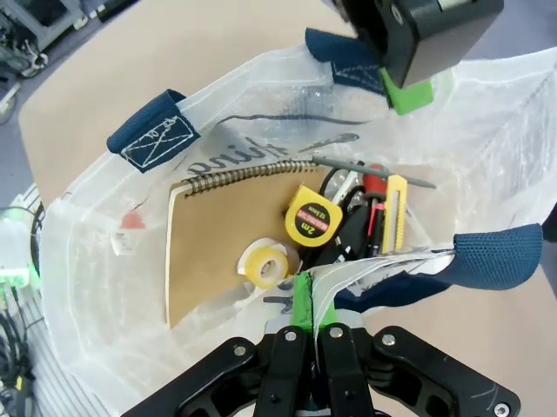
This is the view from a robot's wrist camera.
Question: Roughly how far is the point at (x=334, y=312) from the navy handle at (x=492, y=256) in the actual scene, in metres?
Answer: Roughly 0.068 meters.

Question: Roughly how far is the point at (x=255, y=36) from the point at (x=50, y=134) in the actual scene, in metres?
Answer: Roughly 0.411 meters.

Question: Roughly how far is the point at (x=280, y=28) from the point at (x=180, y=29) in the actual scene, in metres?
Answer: Roughly 0.178 meters.

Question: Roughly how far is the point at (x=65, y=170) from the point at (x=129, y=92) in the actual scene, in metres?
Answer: Roughly 0.171 meters.

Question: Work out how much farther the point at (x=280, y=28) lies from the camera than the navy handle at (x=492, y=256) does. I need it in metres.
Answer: About 0.351 meters.

